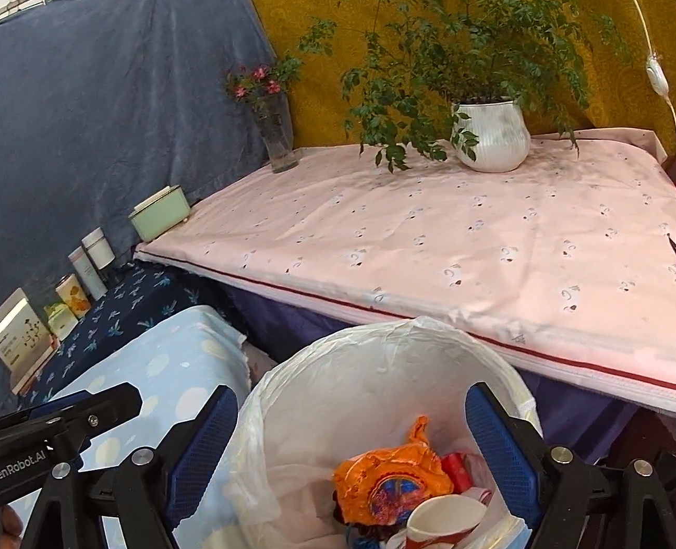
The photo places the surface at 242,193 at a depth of 97.8cm.
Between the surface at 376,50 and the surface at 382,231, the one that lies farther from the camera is the surface at 376,50.
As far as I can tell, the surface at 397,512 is 27.2cm from the camera.
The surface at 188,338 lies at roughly 44.2cm from the camera.
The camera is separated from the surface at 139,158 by 90.8cm.
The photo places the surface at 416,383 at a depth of 33.3cm.
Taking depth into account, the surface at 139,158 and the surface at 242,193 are 41.5cm apart.
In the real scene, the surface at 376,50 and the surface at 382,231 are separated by 46.8cm, point to point.
